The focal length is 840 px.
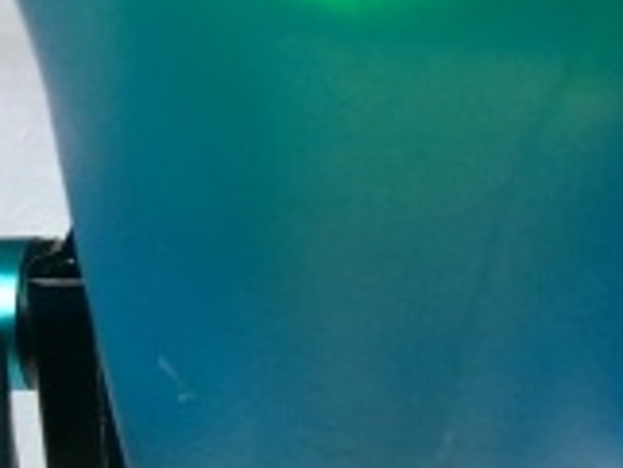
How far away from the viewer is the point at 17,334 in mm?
82

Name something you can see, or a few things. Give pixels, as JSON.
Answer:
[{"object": "blue bottle", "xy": [443, 164]}]

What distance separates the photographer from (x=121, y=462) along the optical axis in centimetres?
8.9

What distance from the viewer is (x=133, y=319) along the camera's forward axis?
66 mm

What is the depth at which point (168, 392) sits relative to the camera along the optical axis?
7.0cm

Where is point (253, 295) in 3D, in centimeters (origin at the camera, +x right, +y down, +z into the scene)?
(-0.4, 0.4, 5.7)

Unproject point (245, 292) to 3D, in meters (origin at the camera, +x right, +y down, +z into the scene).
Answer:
(-0.005, 0.004, 0.057)

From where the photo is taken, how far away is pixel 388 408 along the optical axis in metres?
0.064

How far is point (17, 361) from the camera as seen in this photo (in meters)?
0.083

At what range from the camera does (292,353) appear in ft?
0.199

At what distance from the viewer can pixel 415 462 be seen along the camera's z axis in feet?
0.223
